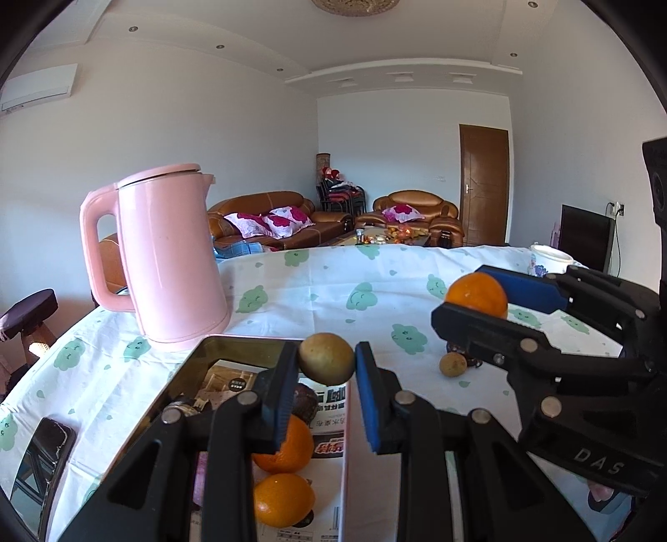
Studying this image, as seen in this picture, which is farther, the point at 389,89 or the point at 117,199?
the point at 389,89

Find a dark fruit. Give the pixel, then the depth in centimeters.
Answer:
[304, 402], 18.3 centimeters

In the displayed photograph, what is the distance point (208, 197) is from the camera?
251.8cm

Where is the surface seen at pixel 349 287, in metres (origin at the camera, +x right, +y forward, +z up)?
(0.037, 0.416, -0.004)

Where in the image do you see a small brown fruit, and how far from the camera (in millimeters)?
(452, 364), 223 millimeters

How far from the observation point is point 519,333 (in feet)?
0.24

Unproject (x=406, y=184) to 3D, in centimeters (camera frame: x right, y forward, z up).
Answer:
(134.1, 391.6, 168.7)

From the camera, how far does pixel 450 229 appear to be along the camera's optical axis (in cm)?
301.5

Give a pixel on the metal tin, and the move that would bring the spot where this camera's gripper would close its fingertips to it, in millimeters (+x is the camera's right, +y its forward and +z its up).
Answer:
[234,348], offset (-95, 113, -30)

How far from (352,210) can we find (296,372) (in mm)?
4115

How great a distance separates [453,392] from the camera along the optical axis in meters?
0.21

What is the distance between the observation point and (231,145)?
2639mm

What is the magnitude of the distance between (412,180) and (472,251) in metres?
3.95

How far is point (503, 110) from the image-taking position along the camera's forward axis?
2.69 meters

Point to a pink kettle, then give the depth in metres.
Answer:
[167,254], 0.252 metres

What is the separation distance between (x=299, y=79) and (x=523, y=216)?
403.8cm

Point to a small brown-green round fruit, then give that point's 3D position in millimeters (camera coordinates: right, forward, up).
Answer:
(327, 357), at (0, 106, -31)

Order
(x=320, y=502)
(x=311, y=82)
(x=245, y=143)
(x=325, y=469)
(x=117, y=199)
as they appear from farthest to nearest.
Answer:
(x=311, y=82)
(x=245, y=143)
(x=117, y=199)
(x=325, y=469)
(x=320, y=502)

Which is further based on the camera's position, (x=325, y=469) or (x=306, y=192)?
(x=306, y=192)

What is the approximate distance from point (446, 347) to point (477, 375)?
49 mm

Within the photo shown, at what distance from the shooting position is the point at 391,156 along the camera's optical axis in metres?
3.85

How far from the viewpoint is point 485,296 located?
0.10 metres

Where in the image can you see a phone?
[40, 455]
